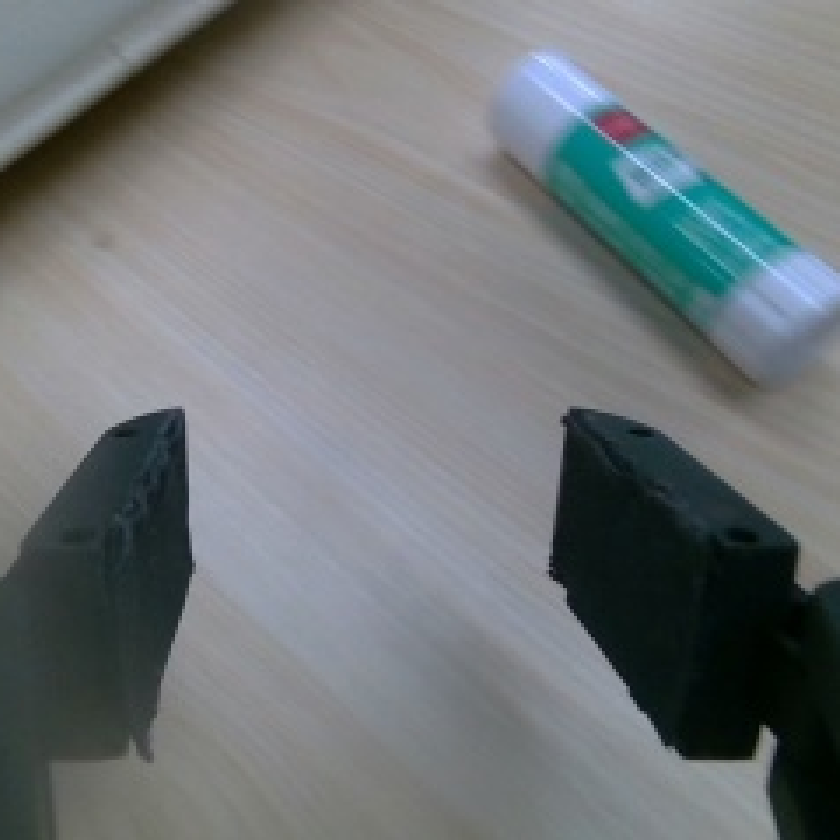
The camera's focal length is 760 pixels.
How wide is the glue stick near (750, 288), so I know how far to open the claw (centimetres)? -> 2.5 centimetres
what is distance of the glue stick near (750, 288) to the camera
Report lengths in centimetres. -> 15.3 centimetres
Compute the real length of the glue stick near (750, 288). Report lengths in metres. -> 0.097 metres
